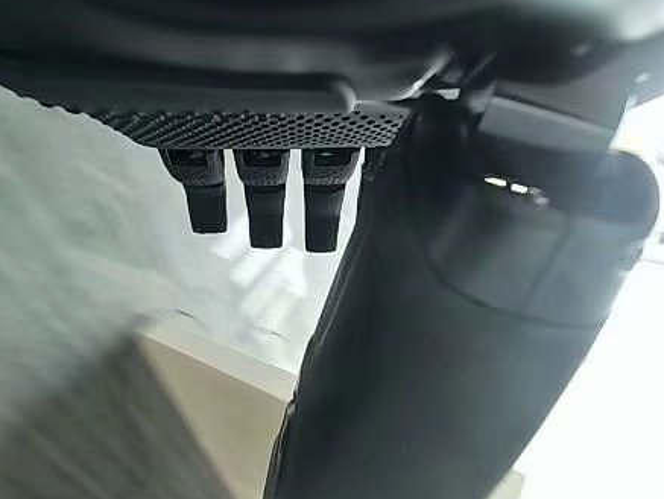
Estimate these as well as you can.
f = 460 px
[request] Measure how far the surface at (269,116) and the surface at (3,79) are from each other.
[reply] ~5.4 cm
[request] For this image, determine the depth of the surface at (149,133).
[reply] ~10.0 cm
[request] Give the 3D distance separating the surface at (116,88) and the surface at (149,133).
[reply] ~2.0 cm
[request] How far do you reckon the surface at (342,133) is from the surface at (315,84)?
[reply] ~3.5 cm
[request] what is distance of the surface at (342,133) to the camera
[reply] ~9.7 cm
